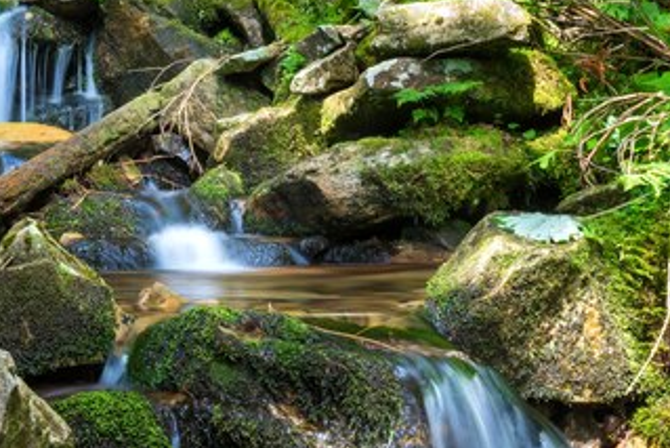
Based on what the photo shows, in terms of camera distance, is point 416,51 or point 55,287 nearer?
point 55,287

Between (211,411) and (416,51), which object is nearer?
(211,411)

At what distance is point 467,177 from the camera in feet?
23.1

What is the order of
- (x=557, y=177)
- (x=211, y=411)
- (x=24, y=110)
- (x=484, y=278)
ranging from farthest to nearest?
(x=24, y=110), (x=557, y=177), (x=484, y=278), (x=211, y=411)

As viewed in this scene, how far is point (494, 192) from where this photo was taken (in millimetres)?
7139

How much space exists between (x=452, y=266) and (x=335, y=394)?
4.32 feet

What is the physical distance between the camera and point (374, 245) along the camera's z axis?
7.29m

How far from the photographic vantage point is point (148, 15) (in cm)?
1089

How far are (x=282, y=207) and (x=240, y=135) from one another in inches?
48.4

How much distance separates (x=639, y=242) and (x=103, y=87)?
763 cm

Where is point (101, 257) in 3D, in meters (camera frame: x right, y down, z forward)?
(-1.73, 0.25, 7.15)

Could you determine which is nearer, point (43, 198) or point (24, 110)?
point (43, 198)

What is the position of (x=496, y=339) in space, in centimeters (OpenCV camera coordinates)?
(79, 57, 487)

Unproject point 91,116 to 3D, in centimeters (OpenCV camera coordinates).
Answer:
(-273, -120, 1081)

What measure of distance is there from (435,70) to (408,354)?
11.5 ft

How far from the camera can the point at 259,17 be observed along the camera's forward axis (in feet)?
35.3

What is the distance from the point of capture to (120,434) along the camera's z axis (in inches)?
148

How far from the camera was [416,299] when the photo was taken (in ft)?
18.4

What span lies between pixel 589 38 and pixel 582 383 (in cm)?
339

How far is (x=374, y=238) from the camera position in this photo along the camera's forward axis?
24.1ft

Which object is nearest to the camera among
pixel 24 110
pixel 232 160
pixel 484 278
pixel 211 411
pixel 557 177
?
pixel 211 411

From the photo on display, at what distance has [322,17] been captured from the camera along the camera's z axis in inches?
389

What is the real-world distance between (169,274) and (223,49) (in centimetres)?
431
